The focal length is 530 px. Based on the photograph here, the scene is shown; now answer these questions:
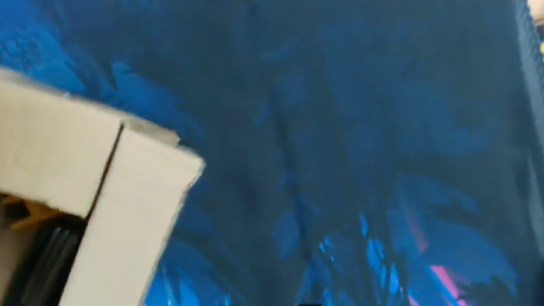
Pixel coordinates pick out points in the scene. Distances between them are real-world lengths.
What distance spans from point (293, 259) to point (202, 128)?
0.414 feet

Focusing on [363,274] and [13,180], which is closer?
[13,180]

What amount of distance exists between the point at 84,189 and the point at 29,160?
0.031 m

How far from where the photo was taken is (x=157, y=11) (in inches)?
16.61

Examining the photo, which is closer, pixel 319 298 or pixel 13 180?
pixel 13 180

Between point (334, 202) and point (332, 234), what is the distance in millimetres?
26

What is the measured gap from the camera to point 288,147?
421mm

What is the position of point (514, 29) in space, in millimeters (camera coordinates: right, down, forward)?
(183, -93, 411)

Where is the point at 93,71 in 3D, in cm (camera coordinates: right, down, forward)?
(-14.0, -6.4, 42.5)

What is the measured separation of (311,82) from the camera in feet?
1.373

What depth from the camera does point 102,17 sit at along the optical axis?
424mm

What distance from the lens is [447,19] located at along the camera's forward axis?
16.25 inches

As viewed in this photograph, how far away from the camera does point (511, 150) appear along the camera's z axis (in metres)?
0.414

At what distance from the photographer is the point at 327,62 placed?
0.418m

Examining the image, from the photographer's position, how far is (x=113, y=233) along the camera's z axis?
0.277m

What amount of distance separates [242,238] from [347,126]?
0.400 ft

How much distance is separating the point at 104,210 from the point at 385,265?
0.770ft

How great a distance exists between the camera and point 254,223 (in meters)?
0.423

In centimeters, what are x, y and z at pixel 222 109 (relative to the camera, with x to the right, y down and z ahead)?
(-3.9, -3.4, 42.2)

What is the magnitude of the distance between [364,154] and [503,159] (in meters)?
0.106
